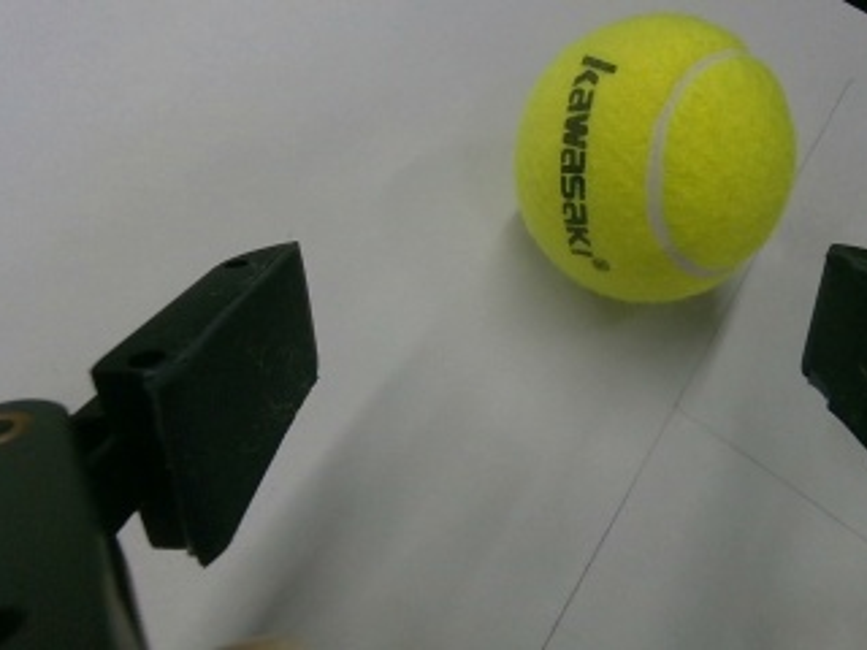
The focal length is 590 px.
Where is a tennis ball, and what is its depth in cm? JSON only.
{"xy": [657, 144], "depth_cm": 11.6}
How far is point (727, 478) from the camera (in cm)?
14.7
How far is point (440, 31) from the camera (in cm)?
20.6
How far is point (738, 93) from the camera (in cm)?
11.8
